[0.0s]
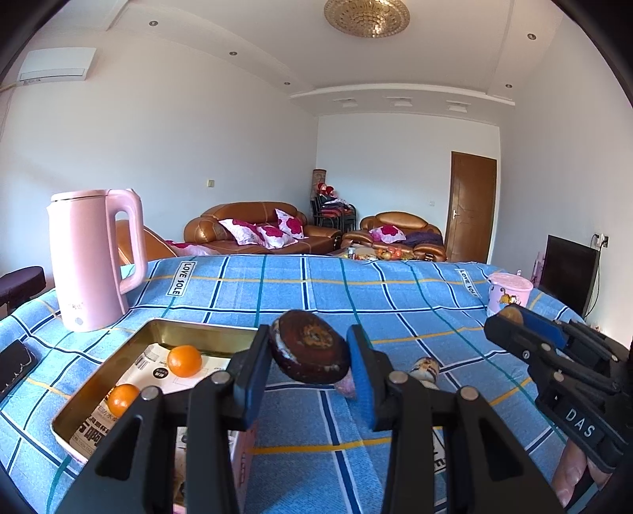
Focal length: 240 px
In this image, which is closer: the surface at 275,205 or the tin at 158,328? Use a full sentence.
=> In this photo, of the surface at 275,205 and the tin at 158,328, the one closer to the camera is the tin at 158,328.
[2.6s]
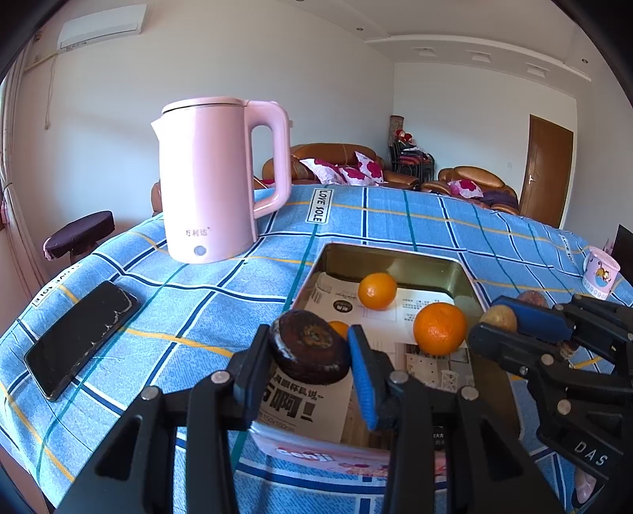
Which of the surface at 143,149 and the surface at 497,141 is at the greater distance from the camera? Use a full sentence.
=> Comparing how far the surface at 143,149 and the surface at 497,141 are from the camera, the farther is the surface at 497,141.
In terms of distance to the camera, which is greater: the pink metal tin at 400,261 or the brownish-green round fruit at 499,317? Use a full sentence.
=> Between the pink metal tin at 400,261 and the brownish-green round fruit at 499,317, the greater distance from the camera belongs to the pink metal tin.
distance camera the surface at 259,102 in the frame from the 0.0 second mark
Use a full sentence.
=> The camera's distance to the surface at 259,102 in the frame from the 0.0 second mark comes out to 2.83 metres.
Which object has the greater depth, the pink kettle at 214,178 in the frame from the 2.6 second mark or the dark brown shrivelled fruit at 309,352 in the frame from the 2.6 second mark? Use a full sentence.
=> Of the pink kettle at 214,178 in the frame from the 2.6 second mark and the dark brown shrivelled fruit at 309,352 in the frame from the 2.6 second mark, the more distant from the viewpoint is the pink kettle.
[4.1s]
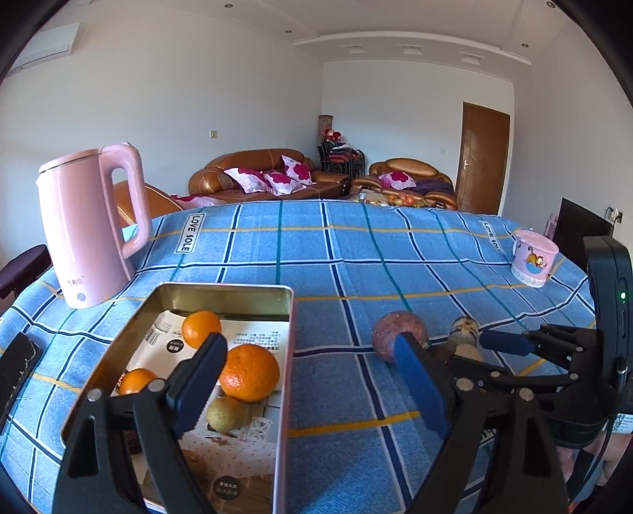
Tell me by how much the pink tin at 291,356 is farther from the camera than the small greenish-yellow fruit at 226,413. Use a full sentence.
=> The depth gap between the small greenish-yellow fruit at 226,413 and the farther pink tin at 291,356 is 0.03 metres.
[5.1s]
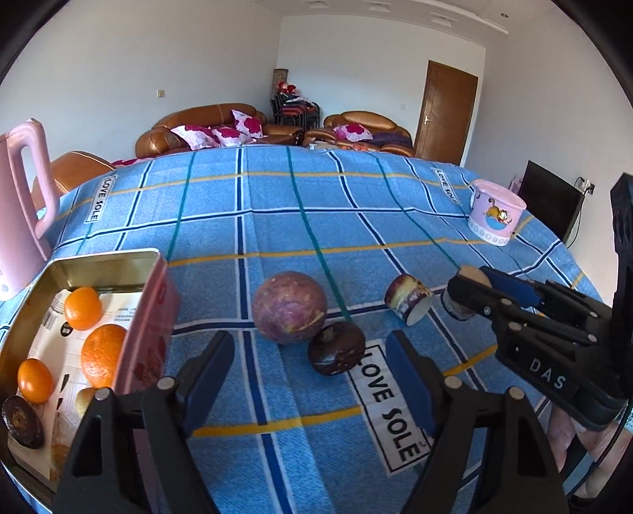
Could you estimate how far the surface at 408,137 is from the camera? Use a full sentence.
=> Looking through the camera, the surface at 408,137 is about 3.02 metres away.
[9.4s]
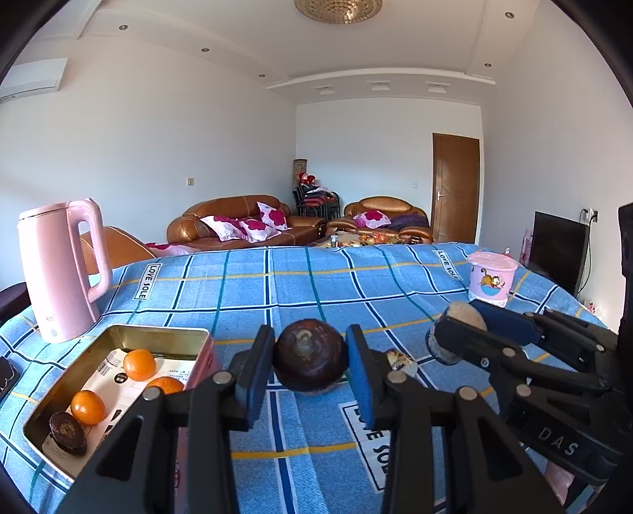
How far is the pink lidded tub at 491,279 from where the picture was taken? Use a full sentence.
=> Seen from the camera, the pink lidded tub at 491,279 lies at a depth of 0.33 metres.
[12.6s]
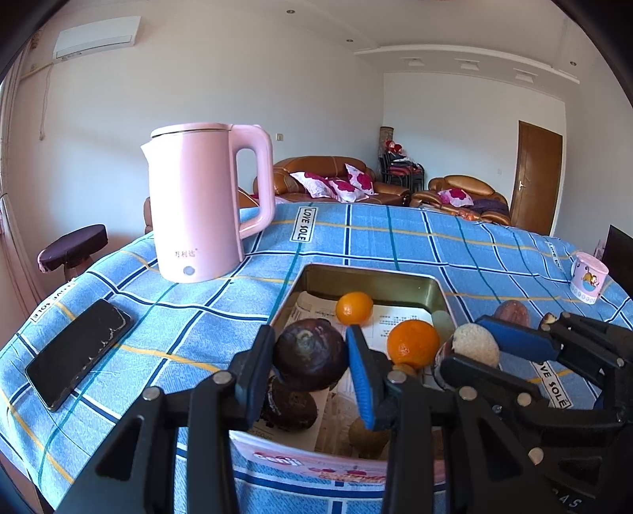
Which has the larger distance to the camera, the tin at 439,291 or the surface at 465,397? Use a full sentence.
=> Measured from the camera, the farther of the tin at 439,291 and the surface at 465,397 is the tin at 439,291.
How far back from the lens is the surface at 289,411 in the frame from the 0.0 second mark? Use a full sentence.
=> Seen from the camera, the surface at 289,411 in the frame from the 0.0 second mark lies at a depth of 0.20 metres.
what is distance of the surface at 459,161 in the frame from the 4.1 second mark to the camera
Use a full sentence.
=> The camera sees the surface at 459,161 in the frame from the 4.1 second mark at a depth of 3.16 metres.
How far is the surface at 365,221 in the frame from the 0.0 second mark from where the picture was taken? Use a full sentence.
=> The estimated depth of the surface at 365,221 in the frame from the 0.0 second mark from the camera is 3.89 metres.
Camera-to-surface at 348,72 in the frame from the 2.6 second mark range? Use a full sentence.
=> Measured from the camera, the surface at 348,72 in the frame from the 2.6 second mark is 2.59 metres away.
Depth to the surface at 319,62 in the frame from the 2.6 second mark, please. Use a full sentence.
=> The depth of the surface at 319,62 in the frame from the 2.6 second mark is 2.23 metres.
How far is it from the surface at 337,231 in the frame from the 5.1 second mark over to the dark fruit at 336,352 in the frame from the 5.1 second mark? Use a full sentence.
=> A string stretched from the surface at 337,231 in the frame from the 5.1 second mark to the dark fruit at 336,352 in the frame from the 5.1 second mark would measure 0.17 metres.
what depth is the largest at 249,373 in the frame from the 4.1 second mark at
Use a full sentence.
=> The estimated depth of the largest at 249,373 in the frame from the 4.1 second mark from the camera is 0.15 metres.
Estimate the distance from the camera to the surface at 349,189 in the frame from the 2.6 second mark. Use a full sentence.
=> The distance between the lens and the surface at 349,189 in the frame from the 2.6 second mark is 0.43 metres.
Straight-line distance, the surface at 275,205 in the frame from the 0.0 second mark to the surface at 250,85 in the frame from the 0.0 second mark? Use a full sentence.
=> The surface at 275,205 in the frame from the 0.0 second mark and the surface at 250,85 in the frame from the 0.0 second mark sit about 1.85 metres from each other.
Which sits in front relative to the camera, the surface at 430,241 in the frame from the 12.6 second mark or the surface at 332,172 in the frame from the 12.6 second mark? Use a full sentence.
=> Measured from the camera, the closer of the surface at 430,241 in the frame from the 12.6 second mark and the surface at 332,172 in the frame from the 12.6 second mark is the surface at 430,241 in the frame from the 12.6 second mark.
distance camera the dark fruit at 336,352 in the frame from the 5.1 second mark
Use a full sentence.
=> The camera's distance to the dark fruit at 336,352 in the frame from the 5.1 second mark comes out to 0.13 metres.
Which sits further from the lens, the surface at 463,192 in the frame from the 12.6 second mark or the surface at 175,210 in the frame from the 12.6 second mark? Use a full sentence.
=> Of the surface at 175,210 in the frame from the 12.6 second mark and the surface at 463,192 in the frame from the 12.6 second mark, the one with the larger depth is the surface at 463,192 in the frame from the 12.6 second mark.
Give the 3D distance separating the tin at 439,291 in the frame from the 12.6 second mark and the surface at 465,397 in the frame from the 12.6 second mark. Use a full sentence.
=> The segment joining the tin at 439,291 in the frame from the 12.6 second mark and the surface at 465,397 in the frame from the 12.6 second mark has a length of 0.18 metres.
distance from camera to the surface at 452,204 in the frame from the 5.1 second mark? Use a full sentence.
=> From where the picture was taken, the surface at 452,204 in the frame from the 5.1 second mark is about 0.38 metres away.
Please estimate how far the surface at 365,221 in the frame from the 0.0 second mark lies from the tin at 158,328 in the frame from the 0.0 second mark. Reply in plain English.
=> Straight-line distance, the surface at 365,221 in the frame from the 0.0 second mark to the tin at 158,328 in the frame from the 0.0 second mark: 3.90 metres.
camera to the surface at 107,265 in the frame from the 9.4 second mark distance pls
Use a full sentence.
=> Along the camera's viewing axis, the surface at 107,265 in the frame from the 9.4 second mark is 0.29 metres out.
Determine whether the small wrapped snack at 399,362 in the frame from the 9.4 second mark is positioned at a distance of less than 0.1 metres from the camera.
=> No.
